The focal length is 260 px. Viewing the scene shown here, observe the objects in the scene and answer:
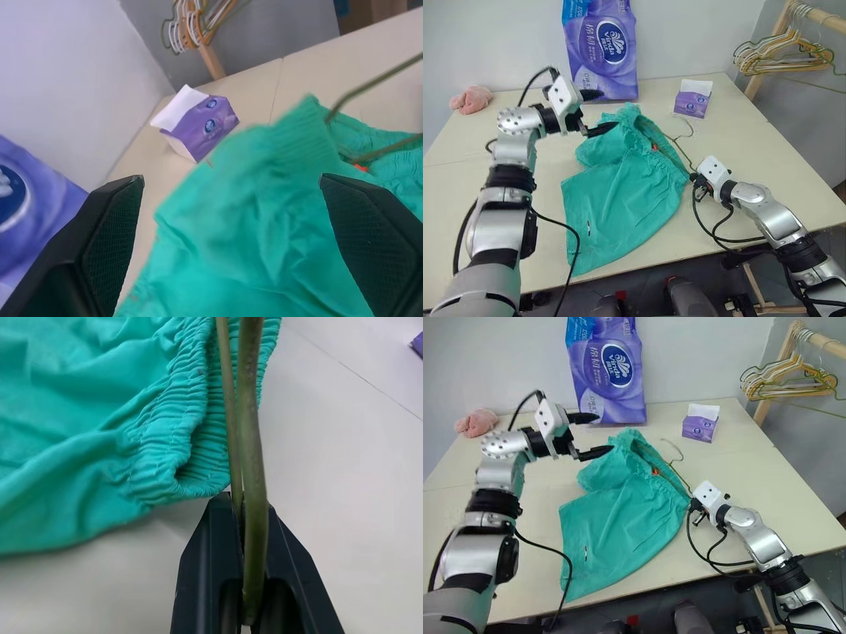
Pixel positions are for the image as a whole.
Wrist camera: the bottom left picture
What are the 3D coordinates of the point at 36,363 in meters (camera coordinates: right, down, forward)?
(-0.073, -0.048, 0.108)

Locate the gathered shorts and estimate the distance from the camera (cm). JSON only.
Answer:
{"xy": [99, 416], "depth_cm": 10.9}

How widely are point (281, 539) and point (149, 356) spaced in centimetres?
9.8

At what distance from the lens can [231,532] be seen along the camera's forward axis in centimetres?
6.6

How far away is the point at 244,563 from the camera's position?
61 mm

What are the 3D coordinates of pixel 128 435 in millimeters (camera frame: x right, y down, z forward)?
(-30, -15, 97)

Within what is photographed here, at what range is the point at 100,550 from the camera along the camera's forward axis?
9.2cm

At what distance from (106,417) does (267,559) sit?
86mm

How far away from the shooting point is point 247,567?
0.06m

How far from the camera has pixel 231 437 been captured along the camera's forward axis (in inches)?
3.08

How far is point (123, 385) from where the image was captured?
0.11 m

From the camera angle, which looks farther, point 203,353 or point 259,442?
point 203,353

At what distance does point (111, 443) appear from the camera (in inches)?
3.59

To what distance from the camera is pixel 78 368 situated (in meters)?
0.11

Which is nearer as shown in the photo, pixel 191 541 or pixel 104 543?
pixel 191 541

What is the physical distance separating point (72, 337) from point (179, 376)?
2.43 inches

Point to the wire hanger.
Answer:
(249, 416)

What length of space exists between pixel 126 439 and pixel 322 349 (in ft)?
0.69
